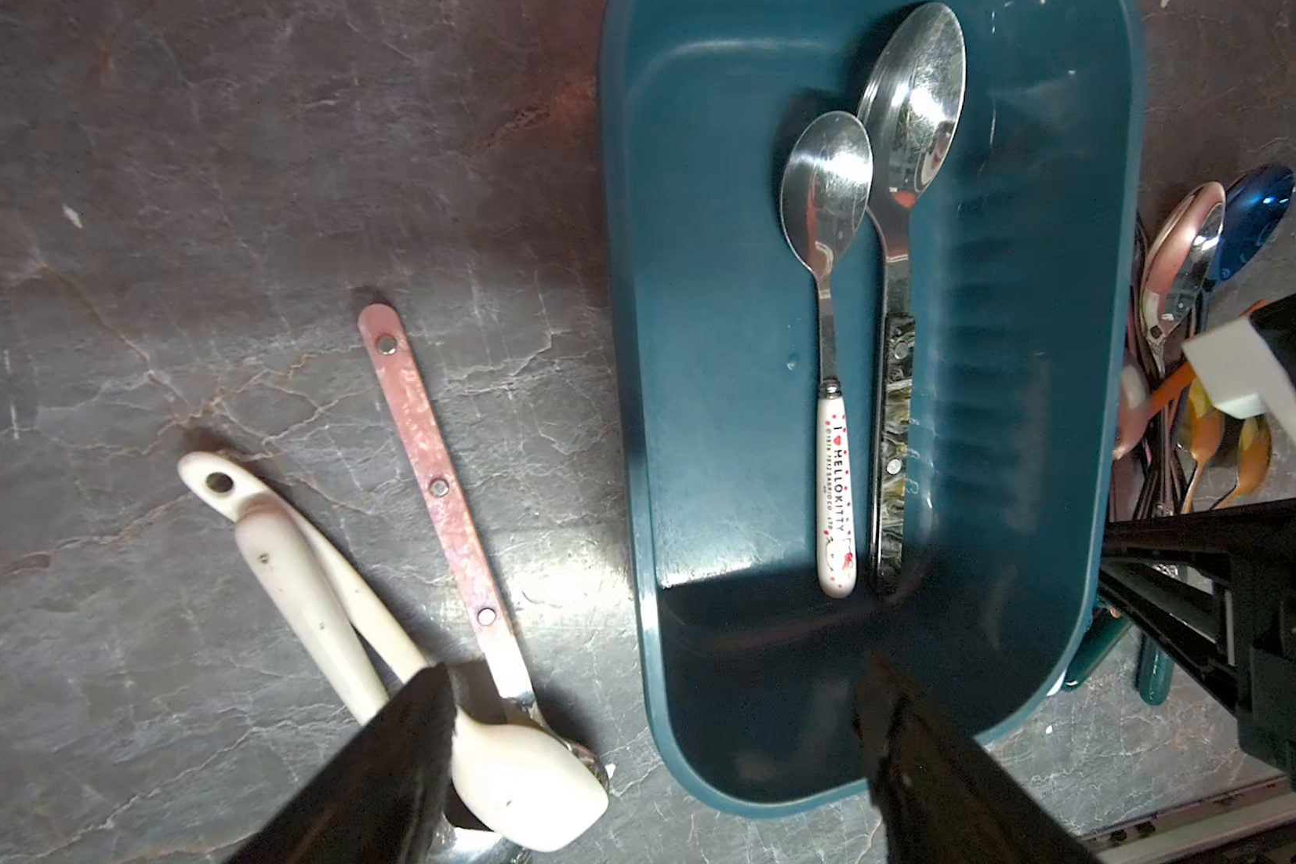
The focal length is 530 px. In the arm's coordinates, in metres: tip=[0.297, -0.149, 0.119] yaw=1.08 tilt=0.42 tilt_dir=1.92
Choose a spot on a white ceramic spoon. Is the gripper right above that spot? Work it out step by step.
White ceramic spoon: pixel (303, 576)
Where the gripper would land: (576, 488)
Gap right in the picture ≈ -0.087 m
Gap up in the picture ≈ -0.014 m
Picture right, in the arm's axes = (cos(yaw), sin(yaw)) = (cos(1.08), sin(1.08)) = (0.471, 0.882)
Picture up, in the arm's axes = (-sin(yaw), cos(yaw)) = (-0.882, 0.471)
Move = gap right * picture right + gap up * picture up = -0.087 * (0.471, 0.882) + (-0.014) * (-0.882, 0.471) = (-0.029, -0.083) m
Target = tip + move = (0.297, -0.149) + (-0.029, -0.083) = (0.268, -0.232) m
Length of the move = sqrt((-0.029)^2 + (-0.083)^2) = 0.088 m
Lined up (within 0.02 m)? 0.088 >= 0.02, so no
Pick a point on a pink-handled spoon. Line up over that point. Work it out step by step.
Pink-handled spoon: pixel (433, 452)
Where the gripper would land: (576, 488)
Gap right in the picture ≈ -0.047 m
Gap up in the picture ≈ 0.019 m
Picture right, in the arm's axes = (cos(yaw), sin(yaw)) = (cos(1.08), sin(1.08)) = (0.471, 0.882)
Picture up, in the arm's axes = (-sin(yaw), cos(yaw)) = (-0.882, 0.471)
Move = gap right * picture right + gap up * picture up = -0.047 * (0.471, 0.882) + 0.019 * (-0.882, 0.471) = (-0.039, -0.033) m
Target = tip + move = (0.297, -0.149) + (-0.039, -0.033) = (0.258, -0.182) m
Length of the move = sqrt((-0.039)^2 + (-0.033)^2) = 0.051 m
Lined up before moving (within 0.02 m)? 0.051 >= 0.02, so no
